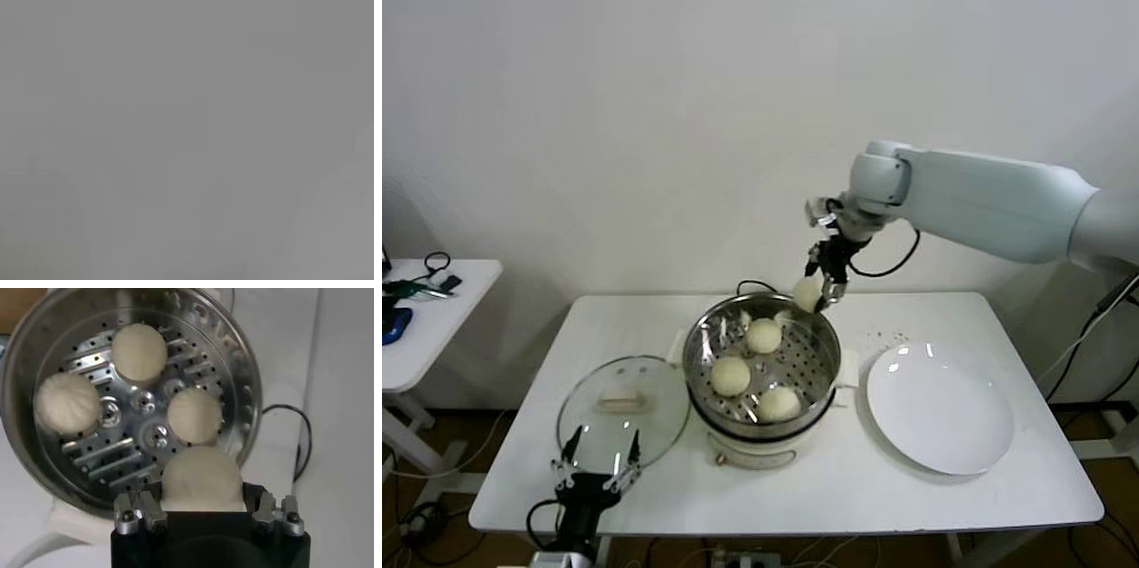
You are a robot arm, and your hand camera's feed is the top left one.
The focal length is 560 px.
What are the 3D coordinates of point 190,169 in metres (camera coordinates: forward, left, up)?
(0.717, -0.006, -0.039)

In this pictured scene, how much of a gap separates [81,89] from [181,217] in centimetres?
20.3

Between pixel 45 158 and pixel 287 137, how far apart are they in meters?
0.309

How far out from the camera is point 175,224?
72.6 centimetres

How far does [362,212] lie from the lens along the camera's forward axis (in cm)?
69.2

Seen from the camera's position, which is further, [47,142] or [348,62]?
[47,142]

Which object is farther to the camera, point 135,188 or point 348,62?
point 135,188

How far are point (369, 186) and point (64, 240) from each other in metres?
0.401

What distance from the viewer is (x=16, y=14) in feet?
2.396

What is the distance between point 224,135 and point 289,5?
0.174m

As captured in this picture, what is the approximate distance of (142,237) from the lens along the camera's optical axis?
2.404 ft

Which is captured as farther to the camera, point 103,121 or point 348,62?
point 103,121

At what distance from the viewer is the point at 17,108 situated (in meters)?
0.740

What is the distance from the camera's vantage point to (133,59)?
0.714 metres

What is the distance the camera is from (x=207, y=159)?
713mm

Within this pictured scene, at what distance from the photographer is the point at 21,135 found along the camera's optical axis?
2.435 ft

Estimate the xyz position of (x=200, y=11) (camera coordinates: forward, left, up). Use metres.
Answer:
(0.698, -0.018, 0.153)

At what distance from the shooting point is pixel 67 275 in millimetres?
750

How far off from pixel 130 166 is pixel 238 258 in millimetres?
182

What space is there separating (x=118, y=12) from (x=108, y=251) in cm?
30.1

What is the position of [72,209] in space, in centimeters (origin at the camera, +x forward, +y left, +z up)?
(74.2, 14.6, -9.1)
